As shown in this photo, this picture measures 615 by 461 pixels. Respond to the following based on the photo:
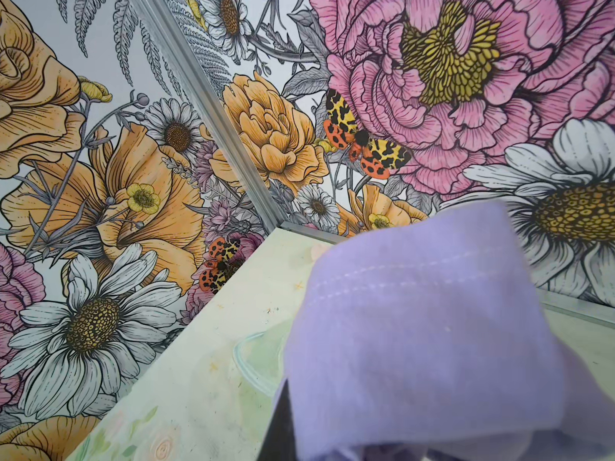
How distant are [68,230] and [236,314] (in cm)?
33.4

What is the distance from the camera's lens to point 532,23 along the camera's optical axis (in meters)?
0.227

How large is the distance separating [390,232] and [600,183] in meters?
0.319

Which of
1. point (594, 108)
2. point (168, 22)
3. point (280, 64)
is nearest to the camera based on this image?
point (594, 108)

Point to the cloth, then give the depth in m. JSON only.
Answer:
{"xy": [427, 319], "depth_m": 0.065}

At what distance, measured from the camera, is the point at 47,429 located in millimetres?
482

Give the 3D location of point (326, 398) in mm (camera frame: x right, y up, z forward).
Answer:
(5, -38, 61)

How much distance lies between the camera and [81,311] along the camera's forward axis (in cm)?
49.6

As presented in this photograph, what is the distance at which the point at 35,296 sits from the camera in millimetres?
448

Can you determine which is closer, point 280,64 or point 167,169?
point 280,64

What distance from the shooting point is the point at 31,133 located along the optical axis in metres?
0.420

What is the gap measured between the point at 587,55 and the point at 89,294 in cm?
75.6

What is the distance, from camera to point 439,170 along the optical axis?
363mm

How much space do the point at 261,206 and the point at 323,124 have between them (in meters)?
0.347

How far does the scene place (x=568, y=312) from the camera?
13.14 inches

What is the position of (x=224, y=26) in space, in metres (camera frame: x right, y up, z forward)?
(-0.136, 0.313, 0.445)

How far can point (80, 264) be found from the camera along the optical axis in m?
0.486

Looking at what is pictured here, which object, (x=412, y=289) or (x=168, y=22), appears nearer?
(x=412, y=289)
